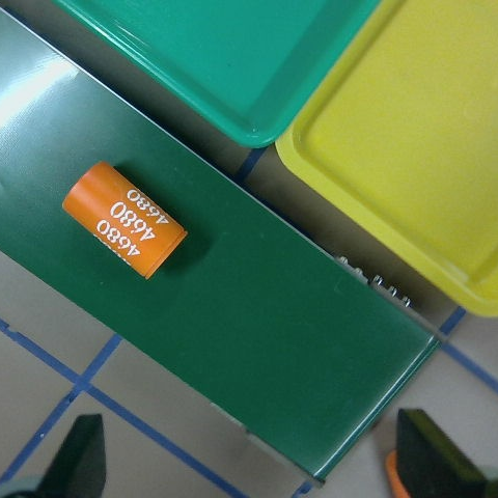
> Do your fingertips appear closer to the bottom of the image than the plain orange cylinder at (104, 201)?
Yes.
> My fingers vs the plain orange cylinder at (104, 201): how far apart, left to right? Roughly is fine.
Close to 9 centimeters to the left.
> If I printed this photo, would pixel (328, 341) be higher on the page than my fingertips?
Yes.
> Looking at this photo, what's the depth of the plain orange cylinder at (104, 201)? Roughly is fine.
I'd estimate 34 centimeters.
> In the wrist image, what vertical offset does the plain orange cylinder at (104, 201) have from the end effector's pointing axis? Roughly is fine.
A correction of 7 centimeters up.
